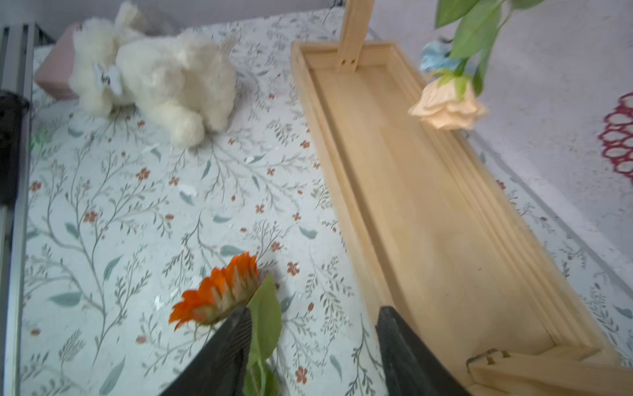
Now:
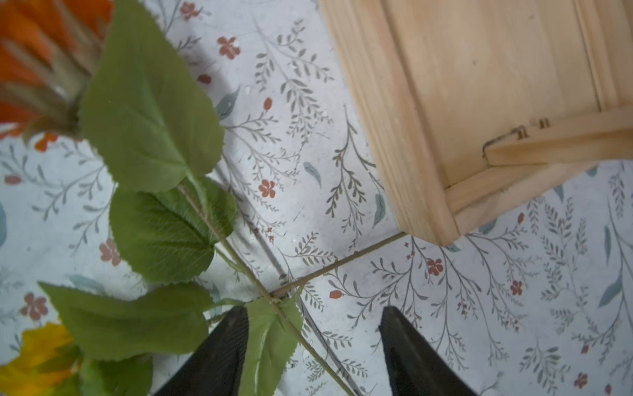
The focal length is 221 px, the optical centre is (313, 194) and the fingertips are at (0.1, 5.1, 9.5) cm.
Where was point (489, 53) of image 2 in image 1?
[456, 291]
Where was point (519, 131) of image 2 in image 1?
[488, 357]
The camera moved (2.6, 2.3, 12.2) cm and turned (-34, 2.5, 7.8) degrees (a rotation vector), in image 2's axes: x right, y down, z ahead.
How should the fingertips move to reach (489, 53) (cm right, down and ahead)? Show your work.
Same point in image 1: (456, 291)
Lens distortion: small, but non-square pixels can throw off triangulation
Depth ≈ 20.2 cm
Right of the camera ≈ 16.1 cm
Down from the camera ≈ -12.0 cm
Offset = (right, down, depth) - fingertips = (16.1, -12.0, 20.2) - (0.1, 5.1, 9.5) = (16.0, -17.1, 10.7) cm
Would closing now pinch that exact spot? no
